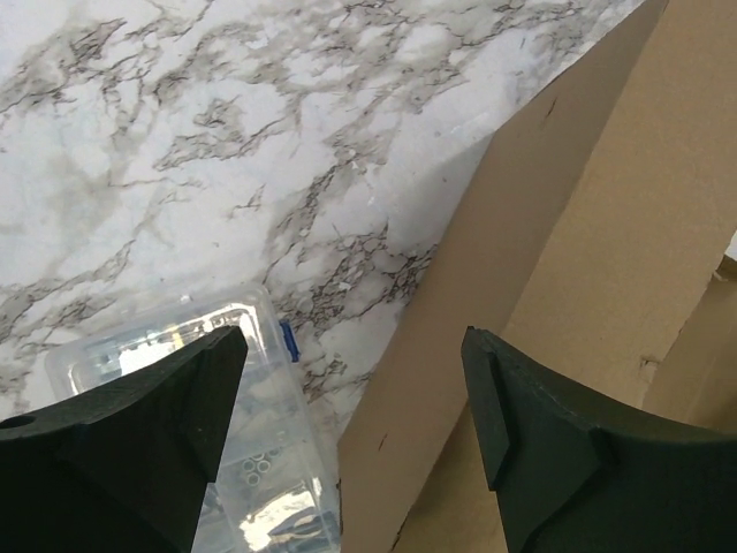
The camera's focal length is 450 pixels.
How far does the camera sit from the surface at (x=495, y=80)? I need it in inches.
roughly 13.2 in
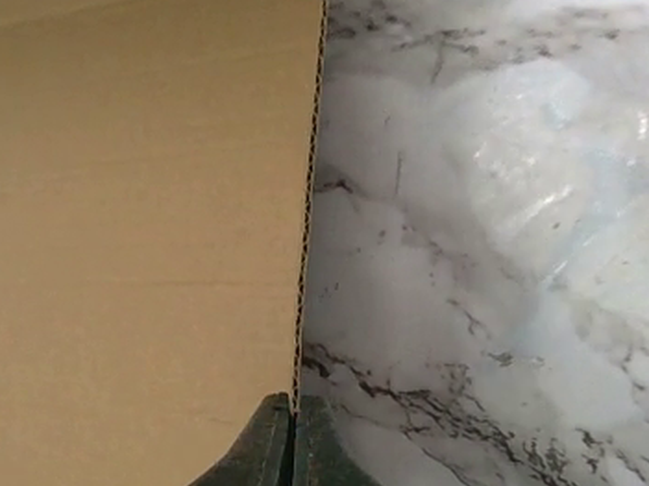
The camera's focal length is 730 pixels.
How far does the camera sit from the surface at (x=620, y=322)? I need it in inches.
roughly 6.7 in
